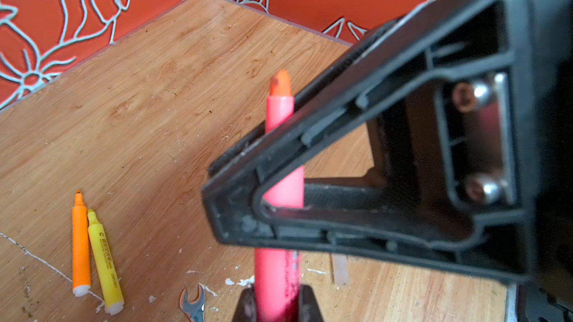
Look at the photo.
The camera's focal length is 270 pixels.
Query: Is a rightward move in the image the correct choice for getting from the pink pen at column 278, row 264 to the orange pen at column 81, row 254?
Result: no
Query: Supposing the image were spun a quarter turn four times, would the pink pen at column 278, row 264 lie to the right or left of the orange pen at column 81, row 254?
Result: right
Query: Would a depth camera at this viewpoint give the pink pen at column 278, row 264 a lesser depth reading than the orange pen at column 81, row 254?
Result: yes
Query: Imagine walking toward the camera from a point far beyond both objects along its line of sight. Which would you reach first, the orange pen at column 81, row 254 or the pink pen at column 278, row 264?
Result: the orange pen
